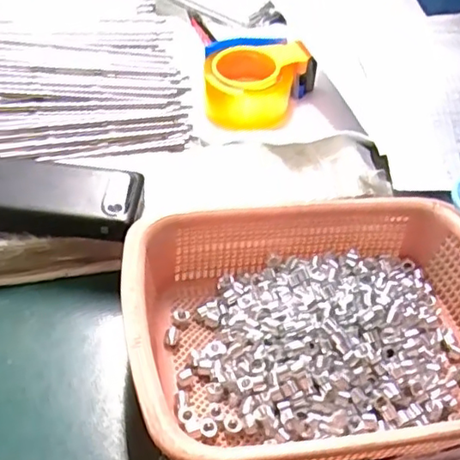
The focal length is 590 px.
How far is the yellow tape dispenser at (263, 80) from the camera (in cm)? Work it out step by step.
Edges: (203, 69), (308, 69)
Physical size: about 12.3 cm
Size in the image = 308 - 203 = 105 px
Distance = focal length * physical size / size in the image = 590 * 12.3 / 105 = 69.1 cm
